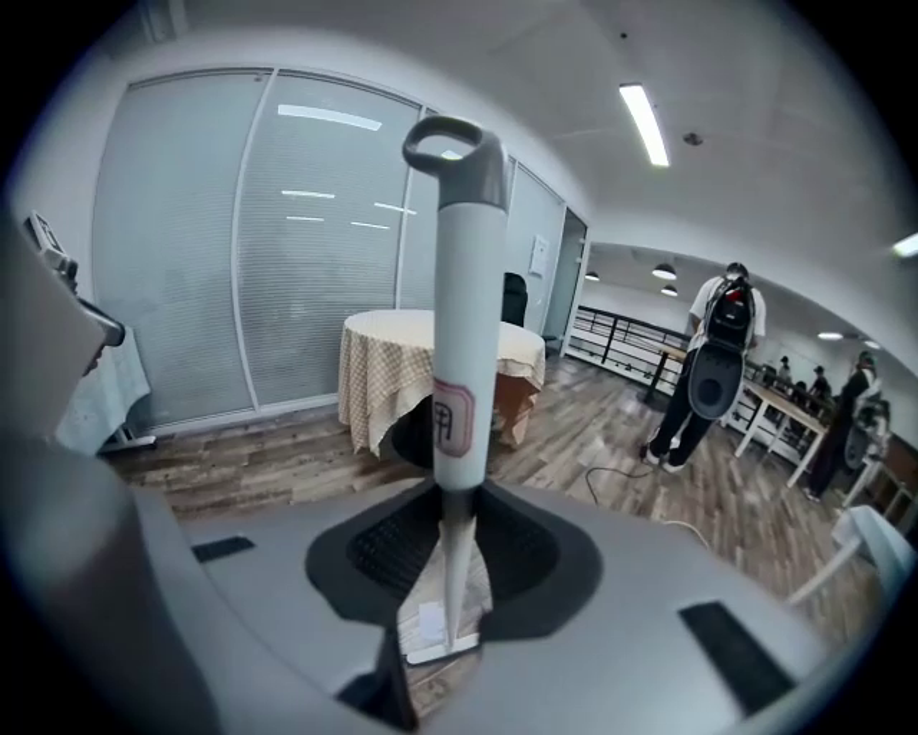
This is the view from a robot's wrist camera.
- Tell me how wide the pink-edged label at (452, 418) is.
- 1.6 centimeters
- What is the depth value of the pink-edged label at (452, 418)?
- 7.9 centimeters
